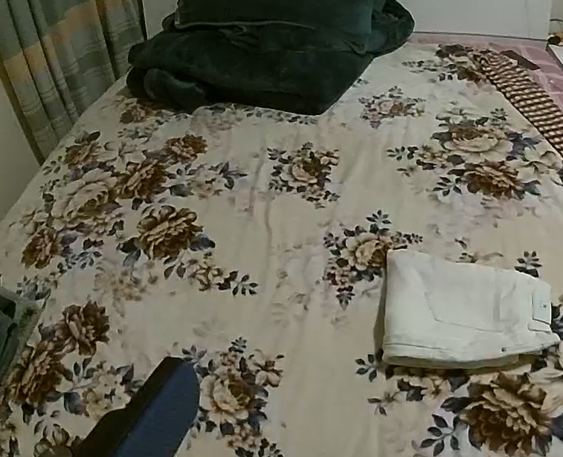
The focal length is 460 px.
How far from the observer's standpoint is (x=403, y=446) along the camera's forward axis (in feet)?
2.229

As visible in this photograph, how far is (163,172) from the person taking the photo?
1276 millimetres

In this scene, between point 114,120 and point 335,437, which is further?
point 114,120

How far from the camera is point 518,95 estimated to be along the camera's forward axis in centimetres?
133.0

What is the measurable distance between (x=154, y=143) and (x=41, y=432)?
36.07 inches

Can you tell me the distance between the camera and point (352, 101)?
4.694 feet

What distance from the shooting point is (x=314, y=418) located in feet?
2.432

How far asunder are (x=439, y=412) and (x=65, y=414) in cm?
72.3

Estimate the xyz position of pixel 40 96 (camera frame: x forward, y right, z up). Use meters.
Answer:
(1.556, -0.965, 0.494)

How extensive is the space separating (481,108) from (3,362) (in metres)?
1.508

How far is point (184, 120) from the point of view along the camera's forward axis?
1.461 m

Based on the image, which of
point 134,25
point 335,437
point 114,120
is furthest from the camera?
point 134,25

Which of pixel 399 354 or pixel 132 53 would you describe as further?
pixel 132 53

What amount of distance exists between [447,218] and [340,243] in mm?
258

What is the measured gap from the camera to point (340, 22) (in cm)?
156.3

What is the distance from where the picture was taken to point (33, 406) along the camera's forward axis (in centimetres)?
82.2

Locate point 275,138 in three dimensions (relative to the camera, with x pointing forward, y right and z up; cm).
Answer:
(132.0, -2.2, 26.1)

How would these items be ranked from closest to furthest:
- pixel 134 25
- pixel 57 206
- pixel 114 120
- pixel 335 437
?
pixel 335 437, pixel 57 206, pixel 114 120, pixel 134 25

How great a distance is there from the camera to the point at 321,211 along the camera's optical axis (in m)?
1.085

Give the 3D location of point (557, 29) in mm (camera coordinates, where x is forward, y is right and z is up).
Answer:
(1736, 1271, 977)

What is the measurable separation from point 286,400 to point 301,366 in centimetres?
7.2

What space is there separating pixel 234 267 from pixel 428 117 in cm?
76.0

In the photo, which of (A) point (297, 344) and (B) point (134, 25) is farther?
(B) point (134, 25)
